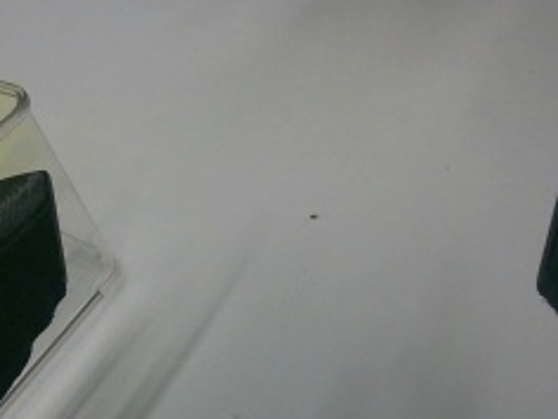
Query: How much is the distance from the bin wall at pixel (20, 129) to pixel (15, 408)?
Result: 90 mm.
Query: Report the depth value at the bin wall at pixel (20, 129).
Result: 131 mm.
Query: How far is pixel (173, 349) from where the picture was taken?
Result: 167 mm.
Query: is pixel (119, 195) behind pixel (455, 311) depth-wise
Yes or no?
Result: Yes.
Query: Say the depth of pixel (351, 98).
Result: 243 mm.
